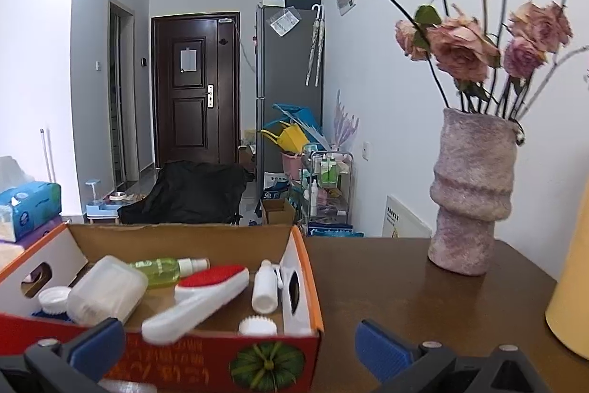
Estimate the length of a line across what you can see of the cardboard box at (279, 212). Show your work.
Real span: about 21.3 cm
Edge pixels: (262, 212), (295, 212)
Apparent span = 295 - 262 = 33 px
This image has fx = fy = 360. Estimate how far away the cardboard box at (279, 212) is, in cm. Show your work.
Distance from the camera = focal length * real span / apparent span = 360 * 21.3 / 33 = 232.4 cm
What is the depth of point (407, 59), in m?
1.133
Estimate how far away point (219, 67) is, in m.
4.196
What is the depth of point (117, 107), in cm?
347.9
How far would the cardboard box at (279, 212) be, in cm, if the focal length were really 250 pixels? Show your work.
Distance from the camera = focal length * real span / apparent span = 250 * 21.3 / 33 = 161.4 cm
